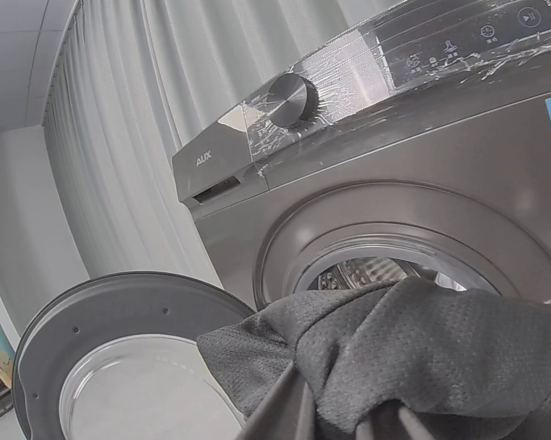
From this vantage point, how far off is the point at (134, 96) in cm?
141.7 cm.
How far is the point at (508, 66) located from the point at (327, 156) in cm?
19.1 cm.
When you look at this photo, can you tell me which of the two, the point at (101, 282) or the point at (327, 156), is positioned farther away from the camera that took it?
The point at (101, 282).
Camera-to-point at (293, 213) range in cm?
34.6 cm.
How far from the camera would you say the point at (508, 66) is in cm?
14.3 cm.
